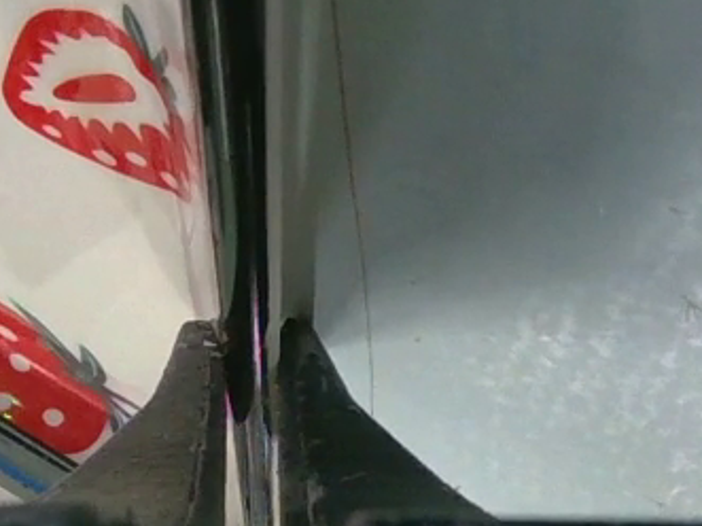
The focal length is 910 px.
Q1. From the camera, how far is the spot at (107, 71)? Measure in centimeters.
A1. 11.0 cm.

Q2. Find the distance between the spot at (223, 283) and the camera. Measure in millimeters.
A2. 129 mm.

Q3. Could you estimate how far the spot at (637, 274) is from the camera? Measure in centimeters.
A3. 9.7 cm.

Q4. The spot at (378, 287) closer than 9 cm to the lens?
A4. No.

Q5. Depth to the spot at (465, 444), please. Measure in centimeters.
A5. 15.1 cm.

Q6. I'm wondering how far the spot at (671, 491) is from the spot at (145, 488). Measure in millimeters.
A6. 82 mm.

